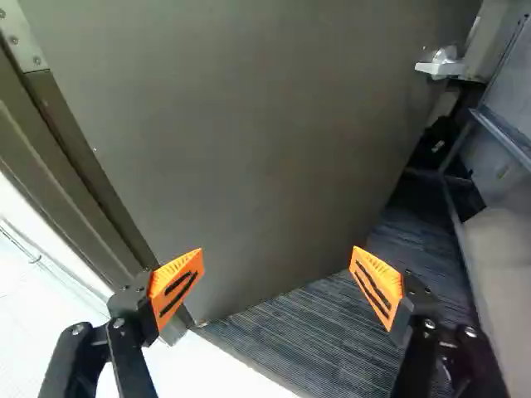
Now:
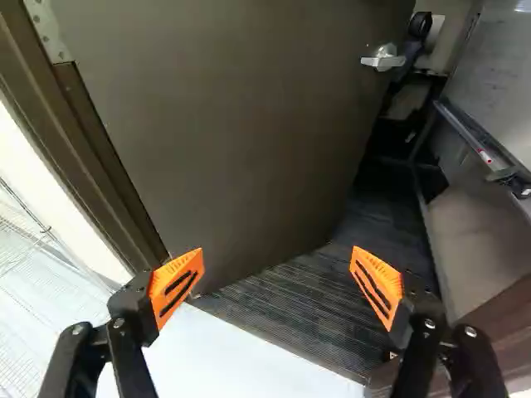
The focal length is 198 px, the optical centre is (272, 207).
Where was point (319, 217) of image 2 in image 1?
[342, 241]
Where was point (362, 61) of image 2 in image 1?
[417, 67]
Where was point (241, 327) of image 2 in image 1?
[251, 365]
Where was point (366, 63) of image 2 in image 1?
[422, 69]
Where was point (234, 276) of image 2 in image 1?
[245, 303]
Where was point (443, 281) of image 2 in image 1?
[485, 322]
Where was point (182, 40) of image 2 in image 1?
[192, 38]
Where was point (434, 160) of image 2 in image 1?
[466, 173]
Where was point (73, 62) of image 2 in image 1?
[49, 69]
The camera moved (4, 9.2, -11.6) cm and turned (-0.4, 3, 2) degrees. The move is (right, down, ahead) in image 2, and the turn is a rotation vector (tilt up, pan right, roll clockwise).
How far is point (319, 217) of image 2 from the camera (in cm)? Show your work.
In image 1: (342, 241)
Lens distortion: small
With the camera's turn undone = (342, 241) rotated by (0.4, -3, -2) degrees = (332, 237)
Shift in y = 237 - 217 = 20 px
Pixels from centre = 237 - 207 = 30 px
Depth = (focal length * move down - pixels from centre * move ahead) / shift = (198 * 9.2 - 30 * (-11.6)) / 20 = (1821.6 - (-348)) / 20 = 2169.6 / 20 = 108.5 cm
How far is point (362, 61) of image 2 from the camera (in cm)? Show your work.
In image 1: (417, 67)
Lens distortion: small
With the camera's turn undone = (417, 67) rotated by (0.4, -3, -2) degrees = (398, 65)
Shift in x = 398 - 362 = 36 px
Pixels from centre = 398 - 272 = 126 px
Depth = (focal length * move right - pixels from centre * move ahead) / shift = (198 * 4 - 126 * (-11.6)) / 36 = (792 - (-1461.6)) / 36 = 2253.6 / 36 = 62.6 cm
